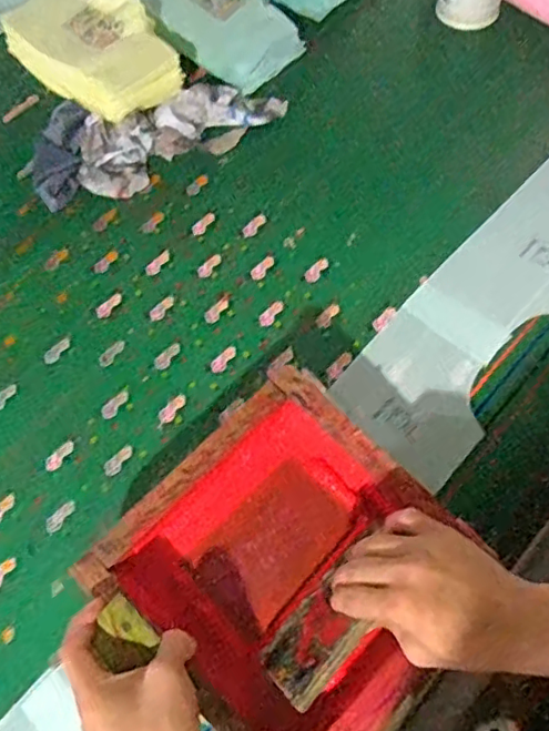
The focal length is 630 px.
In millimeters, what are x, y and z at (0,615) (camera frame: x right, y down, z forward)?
(-258, 235, 596)

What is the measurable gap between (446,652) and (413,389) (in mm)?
302

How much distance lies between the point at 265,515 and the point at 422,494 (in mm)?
139

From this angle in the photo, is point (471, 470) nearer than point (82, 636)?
No

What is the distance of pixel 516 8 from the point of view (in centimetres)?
86.1

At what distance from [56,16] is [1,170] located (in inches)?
9.13

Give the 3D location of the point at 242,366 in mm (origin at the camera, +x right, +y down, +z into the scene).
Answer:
(-35, 1, 679)

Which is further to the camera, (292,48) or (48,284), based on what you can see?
(292,48)

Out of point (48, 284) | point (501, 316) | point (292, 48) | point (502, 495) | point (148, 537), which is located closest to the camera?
point (148, 537)

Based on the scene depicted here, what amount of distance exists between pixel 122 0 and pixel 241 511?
0.682 metres

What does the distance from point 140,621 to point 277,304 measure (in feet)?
1.209

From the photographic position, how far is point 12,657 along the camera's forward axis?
0.582m

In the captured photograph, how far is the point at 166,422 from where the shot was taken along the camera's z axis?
660 mm

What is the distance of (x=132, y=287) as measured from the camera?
73.9 centimetres

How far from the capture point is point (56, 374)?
0.700 m

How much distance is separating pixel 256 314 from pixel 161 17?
486 mm

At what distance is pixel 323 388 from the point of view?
66.0 cm

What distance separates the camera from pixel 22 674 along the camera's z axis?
22.66 inches

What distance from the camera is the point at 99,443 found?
2.158 feet

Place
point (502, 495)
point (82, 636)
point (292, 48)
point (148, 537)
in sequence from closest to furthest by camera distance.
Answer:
point (82, 636)
point (148, 537)
point (502, 495)
point (292, 48)

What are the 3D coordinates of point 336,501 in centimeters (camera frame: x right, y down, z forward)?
(5.6, 12.3, 56.2)

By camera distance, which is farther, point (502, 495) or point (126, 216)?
point (126, 216)

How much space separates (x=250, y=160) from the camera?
79.7cm
